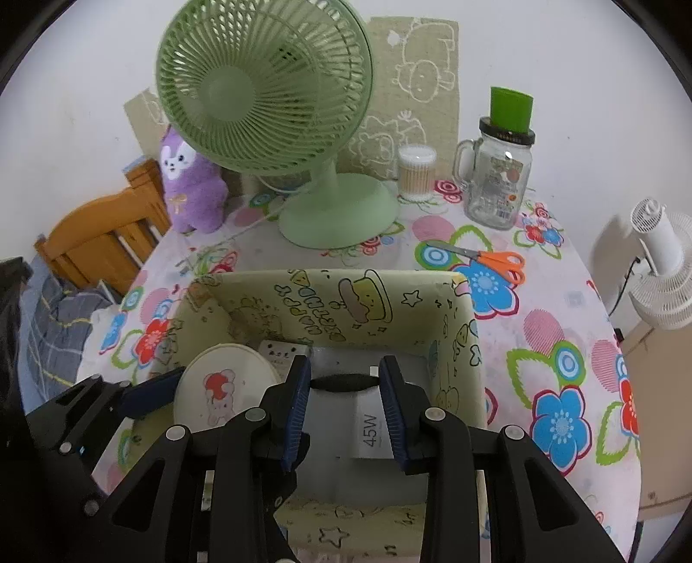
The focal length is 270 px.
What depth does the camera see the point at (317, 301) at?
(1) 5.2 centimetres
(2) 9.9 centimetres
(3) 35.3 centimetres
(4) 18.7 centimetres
(4) 18.7 centimetres
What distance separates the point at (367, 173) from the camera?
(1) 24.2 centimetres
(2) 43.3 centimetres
(2) 43.3 centimetres
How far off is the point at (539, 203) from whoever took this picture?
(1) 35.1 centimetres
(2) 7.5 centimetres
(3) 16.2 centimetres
(1) 35.1 centimetres
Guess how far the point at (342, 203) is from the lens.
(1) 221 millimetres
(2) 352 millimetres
(2) 352 millimetres
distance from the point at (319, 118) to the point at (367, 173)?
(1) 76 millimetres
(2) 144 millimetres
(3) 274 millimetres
(3) 274 millimetres
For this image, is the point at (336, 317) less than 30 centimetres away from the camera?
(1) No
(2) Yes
(2) Yes
